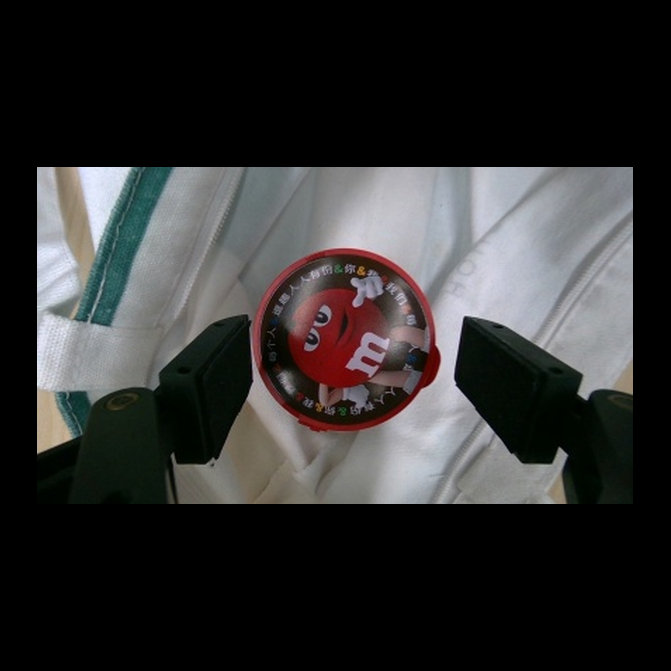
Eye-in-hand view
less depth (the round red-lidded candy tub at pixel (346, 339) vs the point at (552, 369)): point at (552, 369)
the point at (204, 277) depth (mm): 136
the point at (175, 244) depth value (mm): 104
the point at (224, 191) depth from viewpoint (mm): 112
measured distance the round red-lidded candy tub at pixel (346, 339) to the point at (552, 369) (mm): 58
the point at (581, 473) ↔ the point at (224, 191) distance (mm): 132
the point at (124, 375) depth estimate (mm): 109
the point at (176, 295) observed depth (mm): 114
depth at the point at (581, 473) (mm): 62
